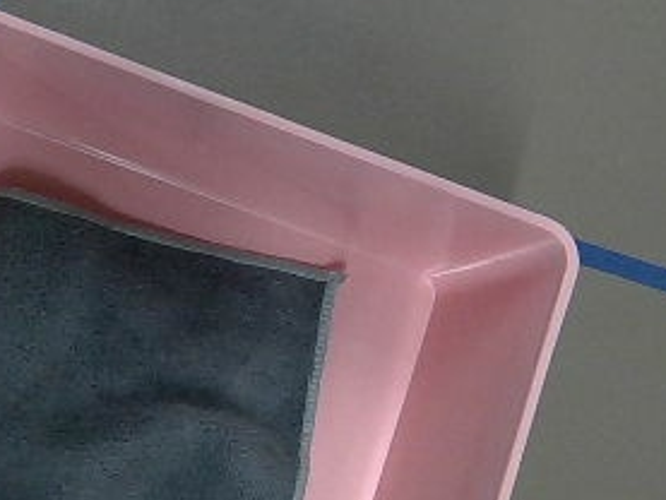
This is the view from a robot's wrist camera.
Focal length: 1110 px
From the lens, the spot at <571, 92> is about 20 inches away.
From where the picture was taken, the spot at <566, 157> is about 20 inches away.
The spot at <39, 301> sits 17 inches from the camera.
Seen from the camera, the spot at <604, 489> lies at a depth of 19 inches.
In the real scene, the spot at <102, 316> and the spot at <571, 92> are separated by 9 inches, point to point.
Seen from the camera, the spot at <198, 330> lies at a depth of 18 inches.
The spot at <248, 388> lies at roughly 18 inches from the camera.
